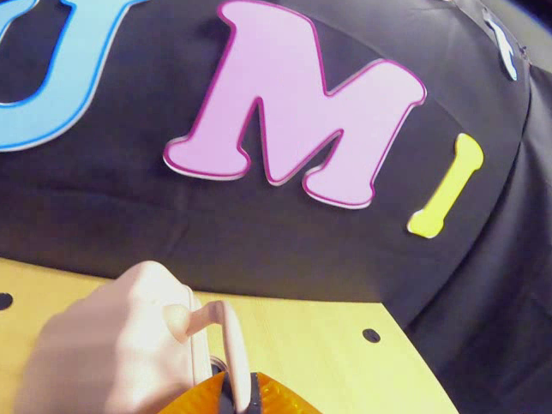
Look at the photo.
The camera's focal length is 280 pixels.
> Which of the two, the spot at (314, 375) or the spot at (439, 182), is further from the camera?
The spot at (439, 182).
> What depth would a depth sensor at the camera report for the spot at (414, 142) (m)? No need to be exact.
Roughly 0.45m.
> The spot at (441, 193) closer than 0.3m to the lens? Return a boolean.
False
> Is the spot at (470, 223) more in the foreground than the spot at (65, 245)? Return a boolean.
False
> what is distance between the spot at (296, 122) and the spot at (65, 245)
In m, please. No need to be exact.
Roughly 0.47m.
